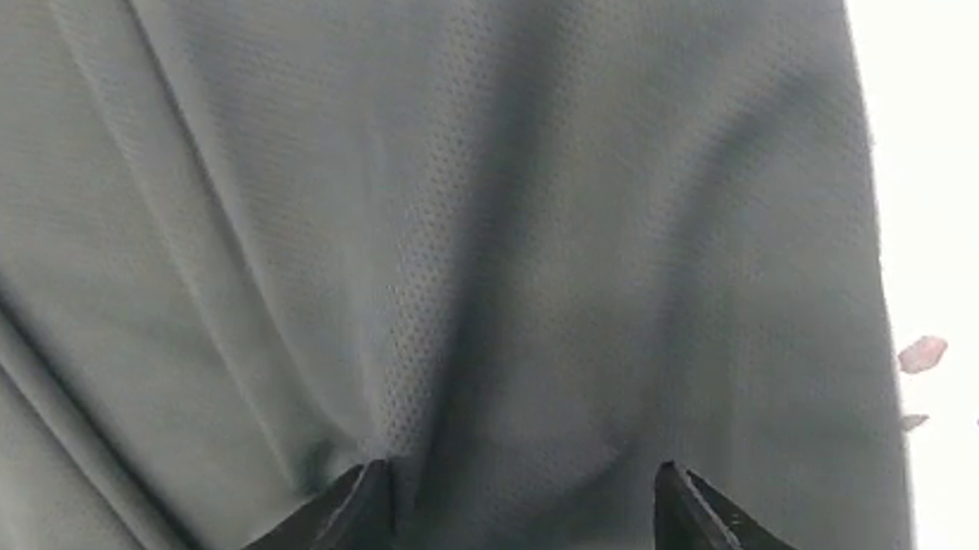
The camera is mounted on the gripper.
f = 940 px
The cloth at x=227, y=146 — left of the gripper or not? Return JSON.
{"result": true}
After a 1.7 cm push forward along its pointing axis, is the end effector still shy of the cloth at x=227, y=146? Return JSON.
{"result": true}
